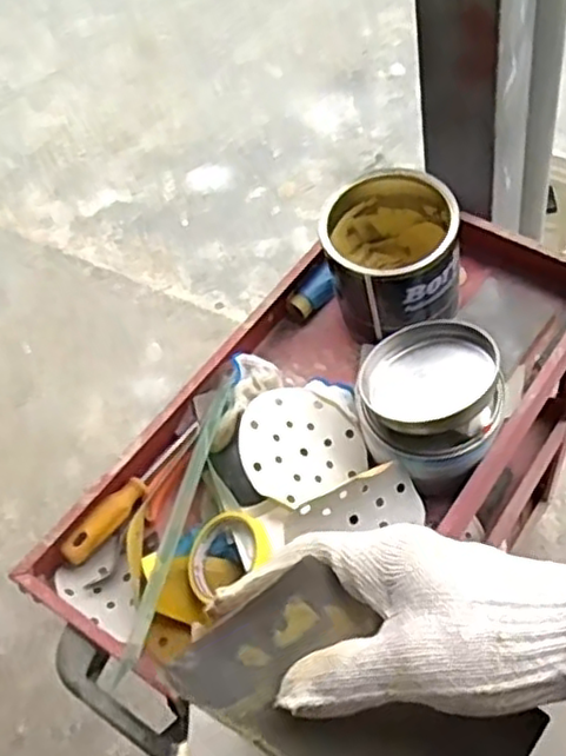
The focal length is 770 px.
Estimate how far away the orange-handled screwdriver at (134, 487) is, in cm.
83.7
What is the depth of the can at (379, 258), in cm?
91.3
